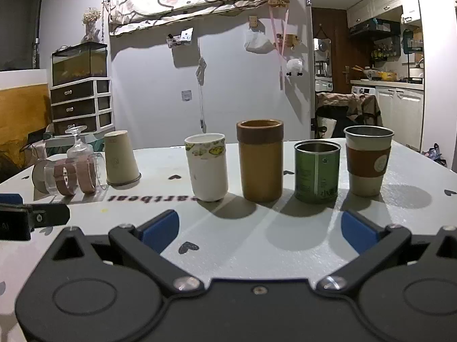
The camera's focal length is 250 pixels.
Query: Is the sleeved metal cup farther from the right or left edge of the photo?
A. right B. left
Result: B
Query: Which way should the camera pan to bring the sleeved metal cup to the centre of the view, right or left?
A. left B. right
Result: B
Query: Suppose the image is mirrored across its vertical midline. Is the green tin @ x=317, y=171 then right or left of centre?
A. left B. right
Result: A
